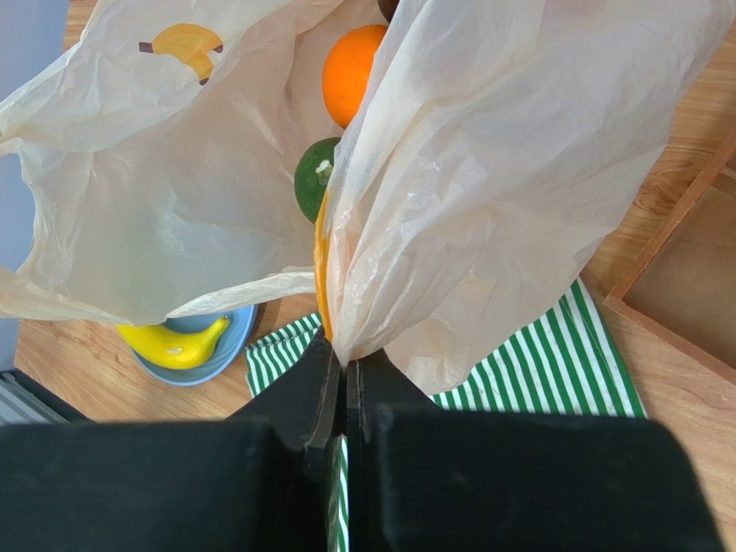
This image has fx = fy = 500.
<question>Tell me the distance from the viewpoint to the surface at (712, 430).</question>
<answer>Its depth is about 0.297 metres.</answer>
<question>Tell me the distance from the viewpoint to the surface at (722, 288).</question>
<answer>Its depth is about 0.294 metres.</answer>
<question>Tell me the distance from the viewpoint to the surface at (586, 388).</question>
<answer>Its depth is about 0.320 metres.</answer>
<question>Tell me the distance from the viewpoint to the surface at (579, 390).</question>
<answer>Its depth is about 0.322 metres.</answer>
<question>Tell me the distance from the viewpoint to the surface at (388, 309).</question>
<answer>Its depth is about 0.111 metres.</answer>
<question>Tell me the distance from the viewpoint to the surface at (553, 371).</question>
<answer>Its depth is about 0.328 metres.</answer>
